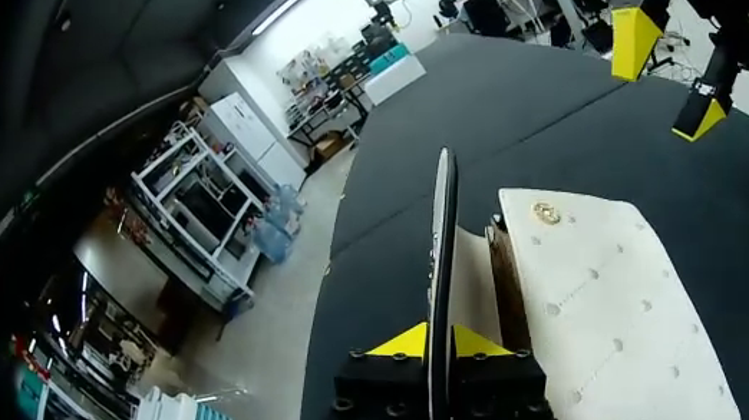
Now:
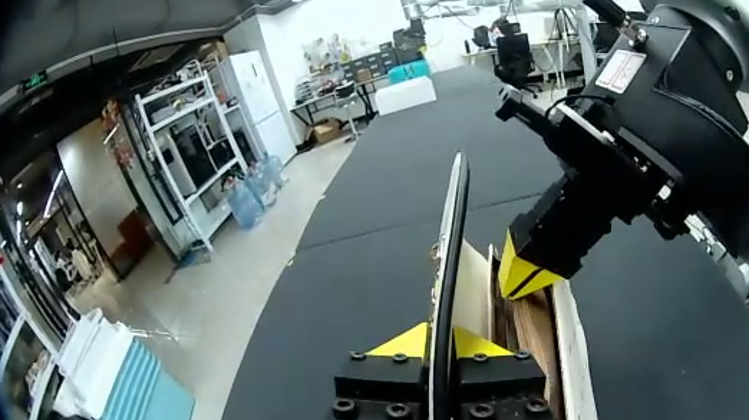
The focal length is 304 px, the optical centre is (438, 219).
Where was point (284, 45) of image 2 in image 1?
[260, 78]
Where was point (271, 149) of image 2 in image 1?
[281, 179]
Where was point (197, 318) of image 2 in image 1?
[257, 364]
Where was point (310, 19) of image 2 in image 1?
[277, 45]
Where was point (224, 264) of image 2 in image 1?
[269, 303]
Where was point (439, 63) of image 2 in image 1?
[416, 43]
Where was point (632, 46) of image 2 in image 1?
moved
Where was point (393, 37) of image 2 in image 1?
[363, 35]
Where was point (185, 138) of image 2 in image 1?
[193, 197]
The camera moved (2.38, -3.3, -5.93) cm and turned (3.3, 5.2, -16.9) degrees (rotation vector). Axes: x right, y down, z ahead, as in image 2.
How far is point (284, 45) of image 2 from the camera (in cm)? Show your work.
Match in image 1: (260, 78)
Lens distortion: too large to triangulate
Depth by eye ≈ 434.8 cm
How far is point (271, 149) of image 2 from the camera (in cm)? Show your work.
Match in image 1: (281, 179)
Lens distortion: too large to triangulate
Depth by eye ≈ 397.5 cm
